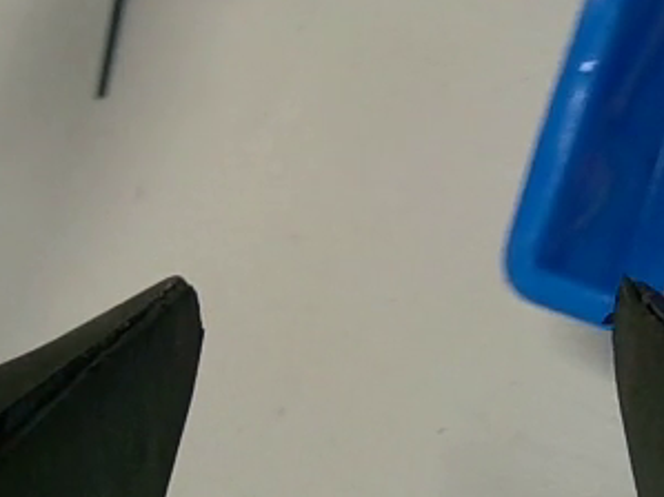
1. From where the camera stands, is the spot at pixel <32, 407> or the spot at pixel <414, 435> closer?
spot at pixel <32, 407>
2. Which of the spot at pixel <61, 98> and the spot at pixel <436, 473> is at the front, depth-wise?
spot at pixel <436, 473>
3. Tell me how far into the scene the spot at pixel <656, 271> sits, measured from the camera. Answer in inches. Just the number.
11.9
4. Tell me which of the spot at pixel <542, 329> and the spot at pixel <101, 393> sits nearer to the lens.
spot at pixel <101, 393>
